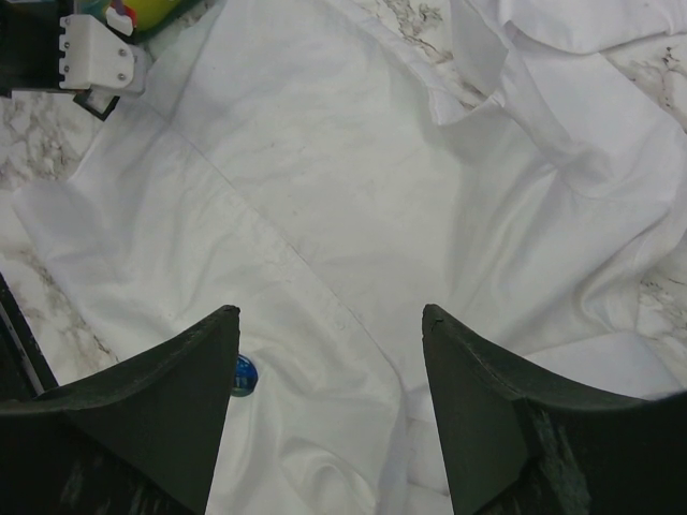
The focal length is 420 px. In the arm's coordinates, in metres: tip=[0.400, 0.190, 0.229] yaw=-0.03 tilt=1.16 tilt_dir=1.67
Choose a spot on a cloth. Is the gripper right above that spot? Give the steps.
Cloth: pixel (296, 176)
Spot straight below the gripper: (411, 346)
Offset right in the picture ≈ -0.105 m
Offset up in the picture ≈ 0.166 m
Picture right, in the arm's axes = (cos(yaw), sin(yaw)) = (cos(-0.03), sin(-0.03)) = (1.000, -0.030)
Picture up, in the arm's axes = (-sin(yaw), cos(yaw)) = (0.030, 1.000)
Move = offset right * picture right + offset up * picture up = -0.105 * (1.000, -0.030) + 0.166 * (0.030, 1.000) = (-0.100, 0.169) m
Target = tip + move = (0.400, 0.190) + (-0.100, 0.169) = (0.300, 0.359) m
Distance to move = sqrt((-0.100)^2 + 0.169^2) = 0.196 m
Lined up (within 0.02 m)? 0.196 >= 0.02, so no
